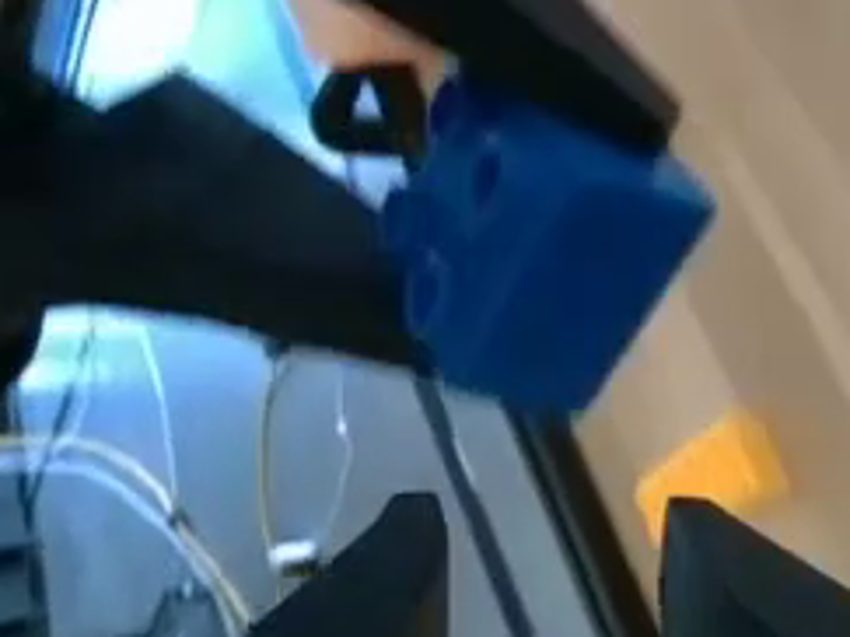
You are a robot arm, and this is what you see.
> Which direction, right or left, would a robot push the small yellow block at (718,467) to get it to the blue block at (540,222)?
left
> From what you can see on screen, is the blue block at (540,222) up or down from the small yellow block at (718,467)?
up
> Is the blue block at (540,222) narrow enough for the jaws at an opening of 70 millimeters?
yep
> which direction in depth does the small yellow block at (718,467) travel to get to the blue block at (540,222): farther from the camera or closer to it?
closer
